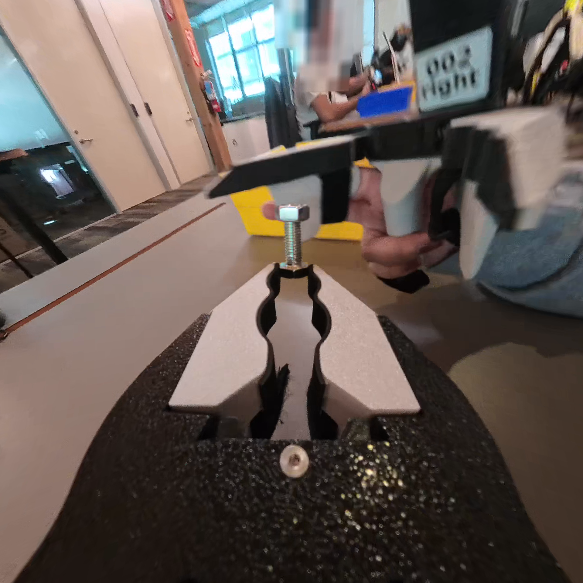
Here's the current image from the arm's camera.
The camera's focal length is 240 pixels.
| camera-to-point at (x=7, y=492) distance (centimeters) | 16 |
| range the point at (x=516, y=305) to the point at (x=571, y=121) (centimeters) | 489 |
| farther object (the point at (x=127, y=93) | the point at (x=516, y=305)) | point at (x=127, y=93) |
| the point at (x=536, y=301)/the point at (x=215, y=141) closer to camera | point at (x=536, y=301) |
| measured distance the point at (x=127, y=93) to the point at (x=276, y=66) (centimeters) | 277 |
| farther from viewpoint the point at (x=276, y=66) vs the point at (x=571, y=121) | point at (x=276, y=66) |
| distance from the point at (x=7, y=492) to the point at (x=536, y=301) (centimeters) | 41 |
